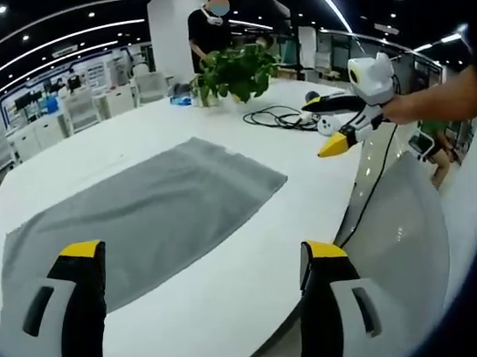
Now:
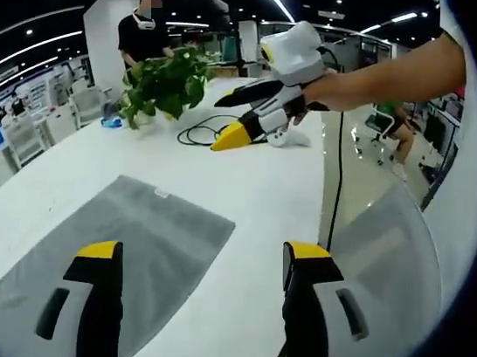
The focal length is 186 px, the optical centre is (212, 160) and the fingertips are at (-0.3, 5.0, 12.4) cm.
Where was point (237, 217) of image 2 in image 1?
[290, 173]
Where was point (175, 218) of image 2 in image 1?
[239, 169]
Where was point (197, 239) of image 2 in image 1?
[256, 184]
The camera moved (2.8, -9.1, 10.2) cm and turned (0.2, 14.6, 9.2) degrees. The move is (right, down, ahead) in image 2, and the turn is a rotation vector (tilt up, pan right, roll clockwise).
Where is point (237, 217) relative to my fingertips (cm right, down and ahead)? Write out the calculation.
In image 1: (290, 173)
Lens distortion: small
With the camera's turn undone = (290, 173) rotated by (-0.2, -14.6, -9.2) degrees = (240, 165)
Disparity in y = 165 − 217 = -52 px
Pixels from centre = 165 − 160 = 5 px
Depth = (focal length × move down − pixels from centre × move ahead) ÷ disparity = (186 × (-9.1) − 5 × 10.2) ÷ (-52) = (-1692.6 − 51) ÷ (-52) = -1743.6 ÷ (-52) = 33.5 cm
Right of the camera ≈ 4.8 cm
Down from the camera ≈ 10.7 cm
From the fingertips = (right, down, depth) − fingertips = (4.8, 10.7, 33.5) − (-0.3, 5.0, 12.4) = (5.1, 5.7, 21.1) cm
Between the fingers? no
